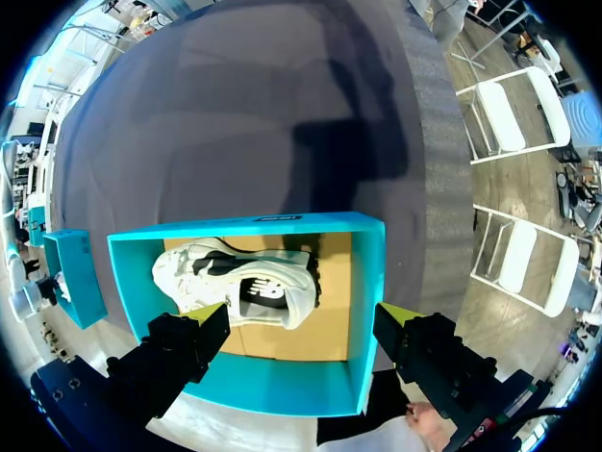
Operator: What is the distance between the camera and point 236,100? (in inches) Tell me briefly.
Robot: The distance from the camera to point 236,100 is 11.8 inches.
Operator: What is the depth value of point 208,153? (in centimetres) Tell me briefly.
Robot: The camera sees point 208,153 at a depth of 31.6 centimetres.
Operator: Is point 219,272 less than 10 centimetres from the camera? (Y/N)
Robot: N
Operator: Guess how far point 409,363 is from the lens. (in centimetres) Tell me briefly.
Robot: Point 409,363 appears at a camera distance of 5.9 centimetres.
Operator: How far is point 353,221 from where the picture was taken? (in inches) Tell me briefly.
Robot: The camera is separated from point 353,221 by 7.1 inches.
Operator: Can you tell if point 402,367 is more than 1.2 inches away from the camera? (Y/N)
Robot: Y
